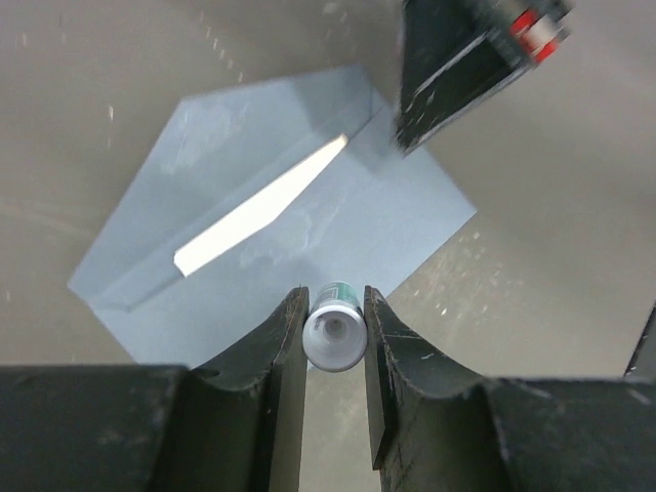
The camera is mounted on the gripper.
[request] Is point (261, 461) nearer the camera than point (418, 293) is?
(1) Yes
(2) No
[reply] (1) Yes
[request] In this image, which is closer: point (637, 171) or point (216, 67)?
(1) point (216, 67)
(2) point (637, 171)
[reply] (1) point (216, 67)
[request] Estimate the camera's range to point (529, 230).
(1) 135 mm
(2) 277 mm
[reply] (2) 277 mm
